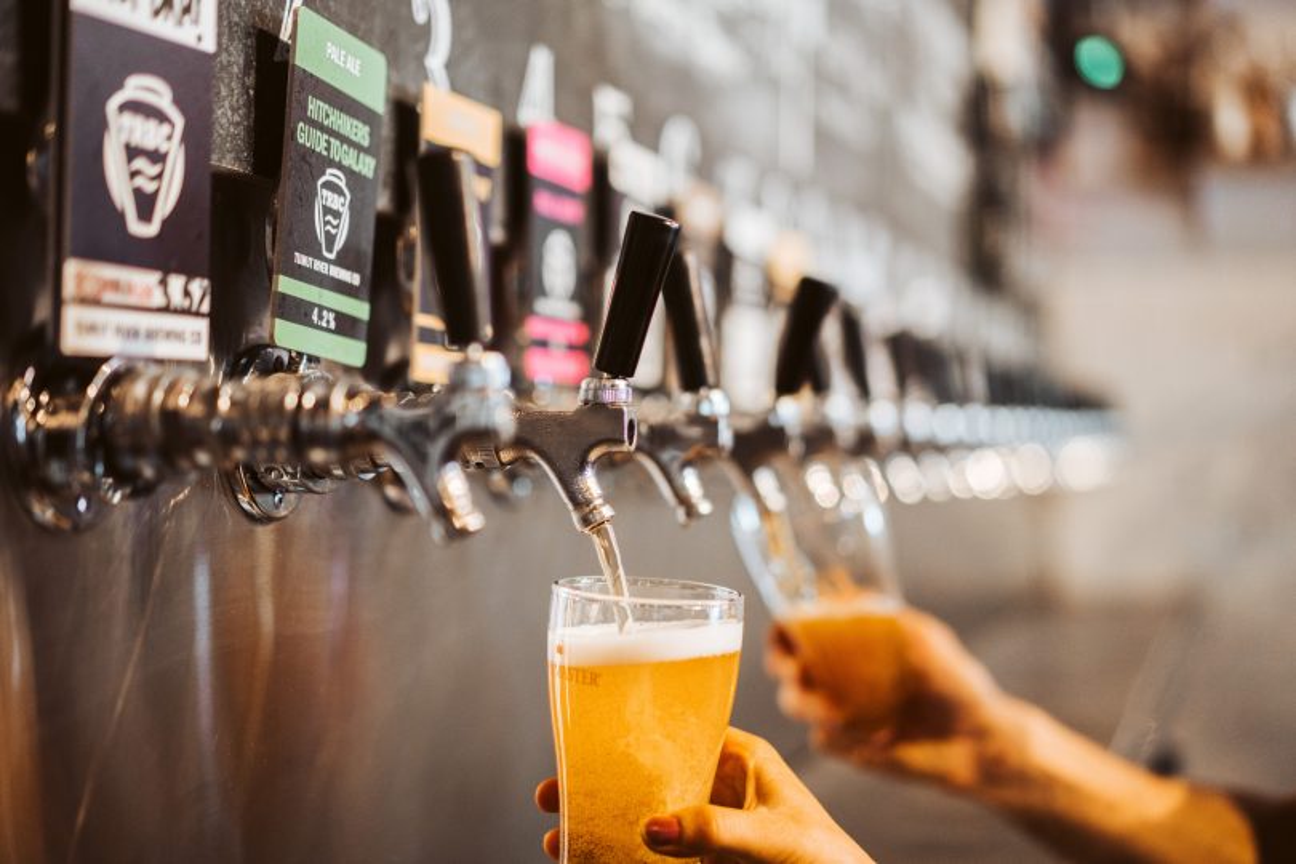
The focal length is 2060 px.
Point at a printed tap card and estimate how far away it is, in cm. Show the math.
Position in the image: (327, 191)
Edges: (320, 354), (333, 24)
Size in the image = √((333 - 320)² + (354 - 24)²) = 330 px
Actual size ≈ 12.9 cm
Depth = focal length × actual size / size in the image = 2060 × 12.9 / 330 = 80.5 cm
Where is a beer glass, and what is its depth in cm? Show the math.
Position in the image: (828, 578)
Edges: (789, 460), (879, 725)
Size in the image = √((879 - 789)² + (725 - 460)²) = 280 px
Actual size ≈ 16.5 cm
Depth = focal length × actual size / size in the image = 2060 × 16.5 / 280 = 121.4 cm
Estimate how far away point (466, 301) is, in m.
0.733
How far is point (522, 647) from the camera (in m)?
1.072
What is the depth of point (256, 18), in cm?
83.6
